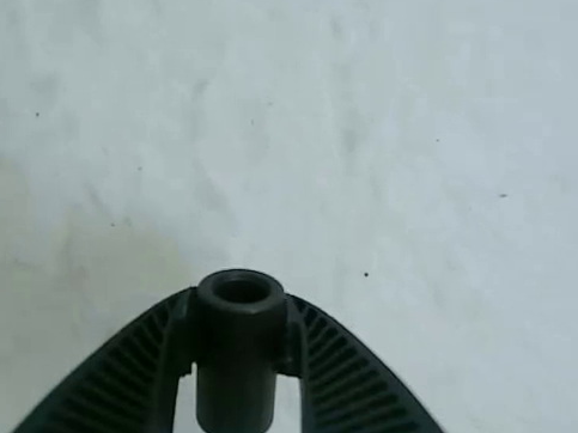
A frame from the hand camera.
Would you say the black sleeve located at (x=237, y=365) lies more than 30 cm from where the camera is? Answer yes or no. No.
Could you tell me how far apart the point at (x=536, y=400) and the black sleeve located at (x=237, y=365) really are in cm? Roughly 11.0 cm.
For this image, determine the depth of the point at (x=536, y=400). Give it in cm. Roughly 17.6 cm.
How much distance lies between the point at (x=505, y=12) and the point at (x=219, y=34), point to point in cm? Roughly 9.4 cm.
